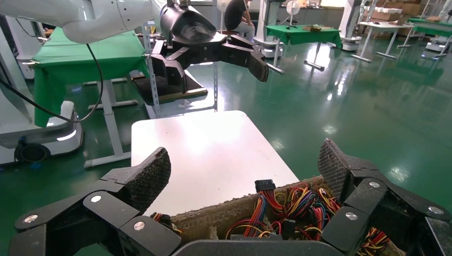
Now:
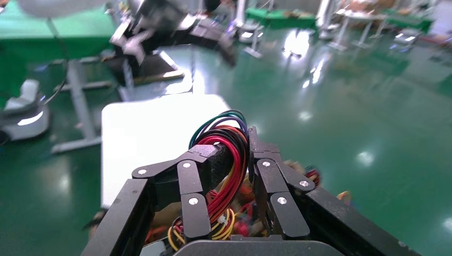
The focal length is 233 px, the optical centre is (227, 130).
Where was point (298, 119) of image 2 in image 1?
[322, 133]
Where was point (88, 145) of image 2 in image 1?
[117, 160]
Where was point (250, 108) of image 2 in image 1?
[272, 123]
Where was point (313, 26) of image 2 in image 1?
[335, 38]
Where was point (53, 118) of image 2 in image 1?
[85, 135]
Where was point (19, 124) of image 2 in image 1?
[56, 140]
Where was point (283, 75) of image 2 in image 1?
[305, 89]
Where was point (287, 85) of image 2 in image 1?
[310, 99]
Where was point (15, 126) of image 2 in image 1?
[52, 142]
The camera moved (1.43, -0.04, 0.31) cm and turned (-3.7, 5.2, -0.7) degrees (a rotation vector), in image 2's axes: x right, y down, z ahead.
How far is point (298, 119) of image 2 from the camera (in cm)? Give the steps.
Match in image 1: (322, 133)
Lens distortion: small
Without the rotation = (322, 133) rotated by (3.7, -5.2, 0.7) degrees = (298, 119)
Parallax in x = 298 − 298 = 0 px, too small to triangulate
Depth ≈ 213.3 cm
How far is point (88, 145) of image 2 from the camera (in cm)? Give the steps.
Match in image 1: (117, 160)
Lens distortion: small
Without the rotation = (117, 160) rotated by (3.7, -5.2, 0.7) degrees = (90, 144)
Parallax in x = 90 − 88 = 2 px, too small to triangulate
Depth ≈ 155.6 cm
